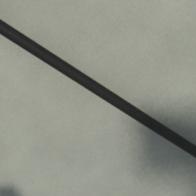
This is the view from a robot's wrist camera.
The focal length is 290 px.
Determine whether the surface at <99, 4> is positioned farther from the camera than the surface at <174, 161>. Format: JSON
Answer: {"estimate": false}
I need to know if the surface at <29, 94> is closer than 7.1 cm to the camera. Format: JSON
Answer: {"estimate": false}
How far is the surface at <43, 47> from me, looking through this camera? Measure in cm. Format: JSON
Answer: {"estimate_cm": 11.9}
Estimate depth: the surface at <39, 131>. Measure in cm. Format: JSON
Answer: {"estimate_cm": 13.4}
